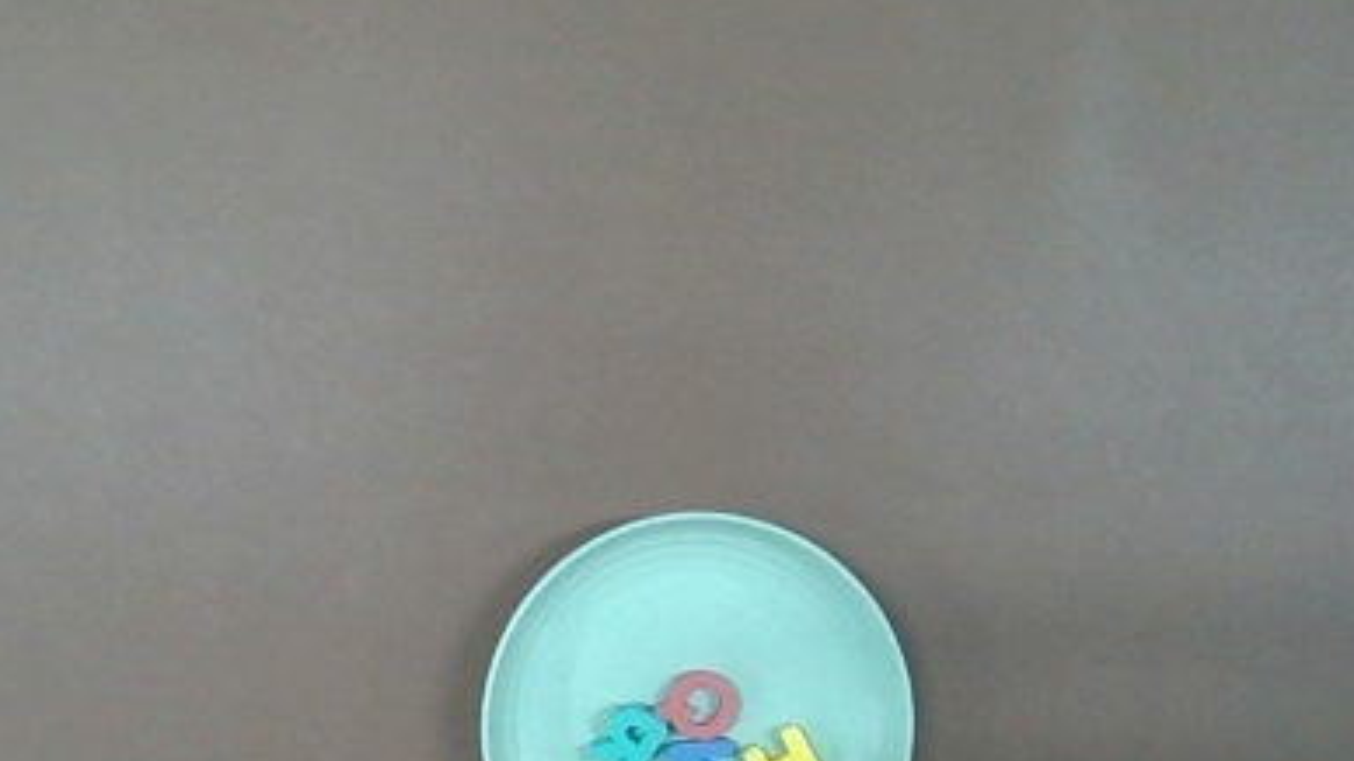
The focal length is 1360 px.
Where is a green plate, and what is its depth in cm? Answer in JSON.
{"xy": [563, 658], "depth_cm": 64.0}
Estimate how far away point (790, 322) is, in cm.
63.3
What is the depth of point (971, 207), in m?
0.63
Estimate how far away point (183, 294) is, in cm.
63.3
